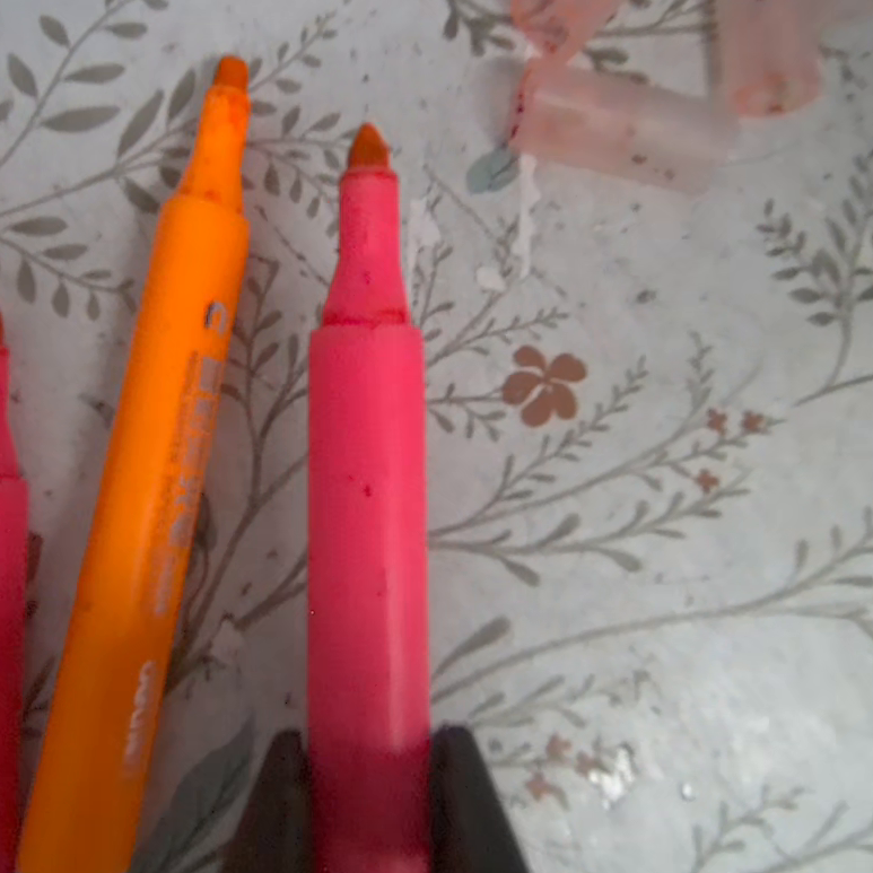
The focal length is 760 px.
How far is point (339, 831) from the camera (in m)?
0.078
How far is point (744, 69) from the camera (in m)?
0.132
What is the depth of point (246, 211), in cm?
13.1
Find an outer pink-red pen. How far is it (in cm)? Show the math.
Pixel: (369, 726)
Edges: (308, 570), (426, 570)
Apparent size = 426 - 308 = 118 px
Physical size ≈ 1.3 cm
Depth = focal length · physical size / apparent size = 760 · 1.3 / 118 = 8.4 cm
